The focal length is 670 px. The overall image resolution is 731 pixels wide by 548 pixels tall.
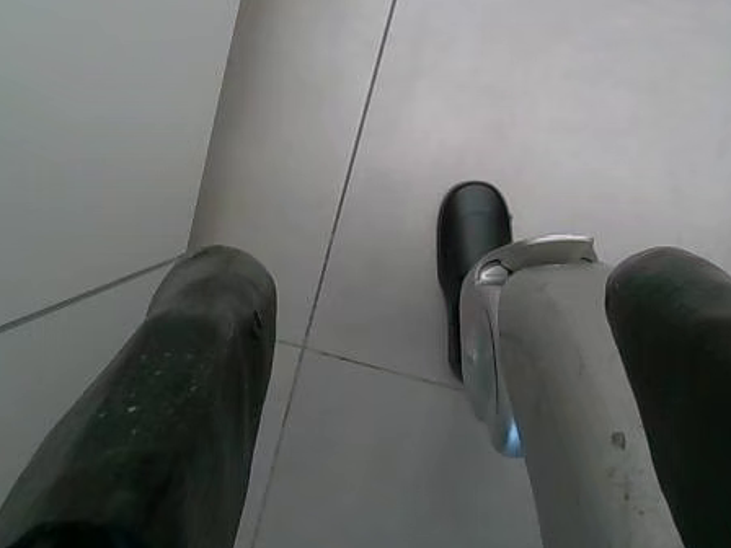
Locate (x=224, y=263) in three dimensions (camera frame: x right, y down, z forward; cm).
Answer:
(-2.0, -0.2, 9.5)

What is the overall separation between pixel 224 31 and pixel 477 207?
0.875 feet

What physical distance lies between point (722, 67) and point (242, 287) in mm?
640

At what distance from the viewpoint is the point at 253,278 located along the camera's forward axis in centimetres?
9.5

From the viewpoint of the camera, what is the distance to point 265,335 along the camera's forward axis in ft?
0.309

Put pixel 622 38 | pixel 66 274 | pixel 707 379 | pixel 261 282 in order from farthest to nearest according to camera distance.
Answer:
pixel 622 38 → pixel 66 274 → pixel 261 282 → pixel 707 379

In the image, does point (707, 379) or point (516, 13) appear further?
point (516, 13)

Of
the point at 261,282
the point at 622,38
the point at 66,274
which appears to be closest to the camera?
the point at 261,282

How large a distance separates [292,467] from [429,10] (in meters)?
0.466

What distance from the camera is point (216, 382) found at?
0.070m

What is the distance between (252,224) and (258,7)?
202 mm

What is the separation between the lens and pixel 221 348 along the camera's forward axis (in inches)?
2.88

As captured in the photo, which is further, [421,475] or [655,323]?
[421,475]

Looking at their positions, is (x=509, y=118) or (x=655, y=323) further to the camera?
(x=509, y=118)

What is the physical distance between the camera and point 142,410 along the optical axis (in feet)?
0.208

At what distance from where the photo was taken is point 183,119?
1.594 ft

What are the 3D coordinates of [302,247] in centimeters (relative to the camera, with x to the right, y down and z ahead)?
(-6.0, -2.6, 64.6)

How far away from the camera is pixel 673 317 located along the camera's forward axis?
0.084m

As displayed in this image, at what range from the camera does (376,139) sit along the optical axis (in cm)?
62.3

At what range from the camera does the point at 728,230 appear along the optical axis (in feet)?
2.028

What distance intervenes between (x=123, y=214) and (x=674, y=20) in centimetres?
50.6

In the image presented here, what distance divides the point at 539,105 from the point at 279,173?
0.253 meters

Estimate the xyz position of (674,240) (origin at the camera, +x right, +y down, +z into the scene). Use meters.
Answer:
(0.298, -0.032, 0.624)
